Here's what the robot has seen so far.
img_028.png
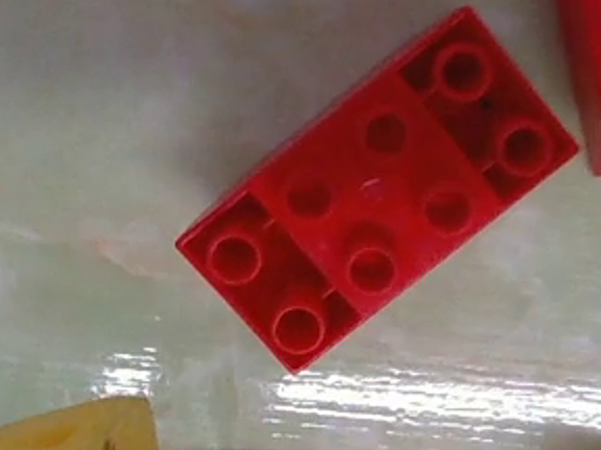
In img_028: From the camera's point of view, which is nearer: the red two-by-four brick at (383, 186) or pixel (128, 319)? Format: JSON {"answer": "red two-by-four brick at (383, 186)"}
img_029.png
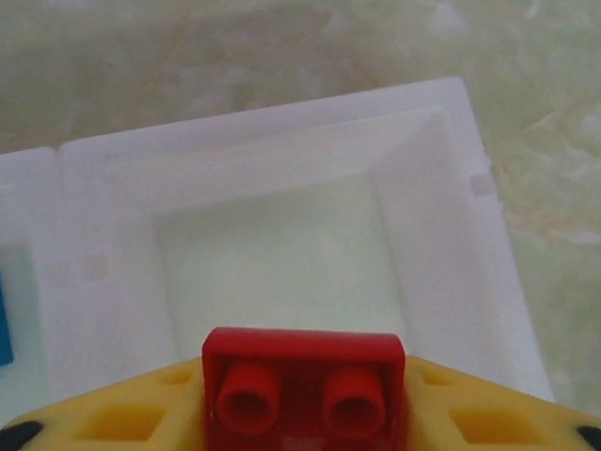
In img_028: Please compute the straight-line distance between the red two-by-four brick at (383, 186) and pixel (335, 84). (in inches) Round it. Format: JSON {"answer_in": 1}
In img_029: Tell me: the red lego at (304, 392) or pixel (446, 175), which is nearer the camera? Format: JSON {"answer": "red lego at (304, 392)"}
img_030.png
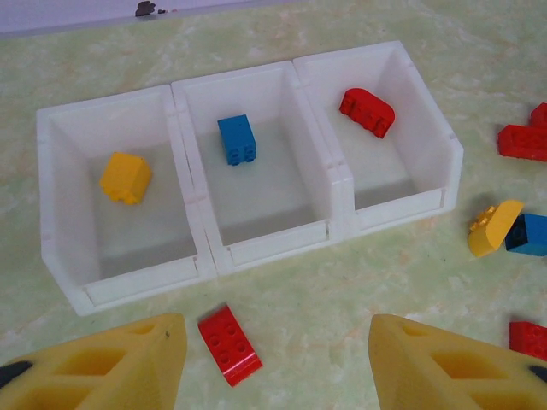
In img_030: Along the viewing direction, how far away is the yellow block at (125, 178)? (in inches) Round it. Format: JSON {"answer_in": 13}
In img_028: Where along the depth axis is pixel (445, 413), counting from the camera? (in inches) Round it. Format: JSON {"answer_in": 7}
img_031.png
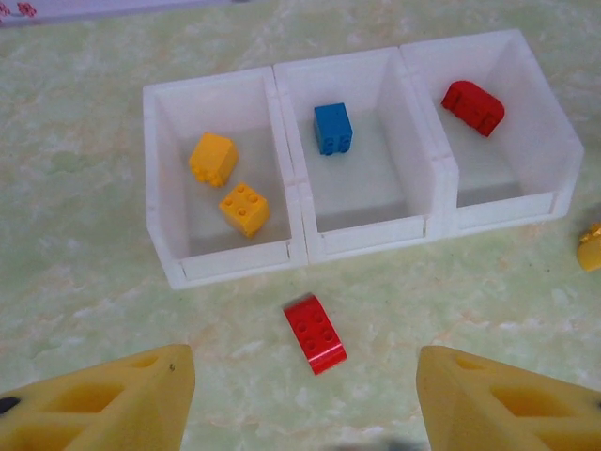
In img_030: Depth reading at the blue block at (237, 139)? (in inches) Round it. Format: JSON {"answer_in": 14}
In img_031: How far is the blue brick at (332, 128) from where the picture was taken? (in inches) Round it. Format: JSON {"answer_in": 14}
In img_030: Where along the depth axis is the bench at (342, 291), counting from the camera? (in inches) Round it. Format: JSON {"answer_in": 13}
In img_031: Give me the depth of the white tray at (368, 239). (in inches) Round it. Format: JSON {"answer_in": 13}
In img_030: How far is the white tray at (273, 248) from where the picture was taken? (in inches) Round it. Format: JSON {"answer_in": 12}
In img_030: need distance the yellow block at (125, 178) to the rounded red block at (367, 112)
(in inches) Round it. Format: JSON {"answer_in": 11}
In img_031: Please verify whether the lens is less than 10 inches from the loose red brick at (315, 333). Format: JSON {"answer": false}
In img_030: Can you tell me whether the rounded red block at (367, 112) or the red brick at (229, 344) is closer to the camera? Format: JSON {"answer": "red brick"}
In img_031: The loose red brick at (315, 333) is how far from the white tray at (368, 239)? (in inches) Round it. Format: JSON {"answer_in": 4}
